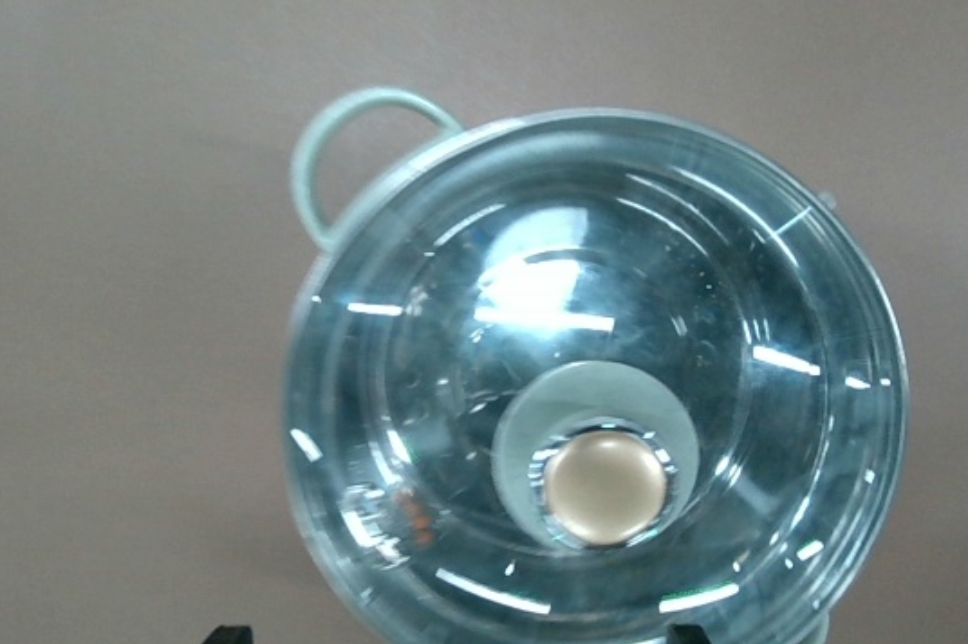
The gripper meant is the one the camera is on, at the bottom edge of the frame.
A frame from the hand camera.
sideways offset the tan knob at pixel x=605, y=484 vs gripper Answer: 1.6 in to the right, approximately.
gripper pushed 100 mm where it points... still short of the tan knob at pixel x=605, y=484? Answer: No
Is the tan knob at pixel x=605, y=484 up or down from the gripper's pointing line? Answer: Shift up.
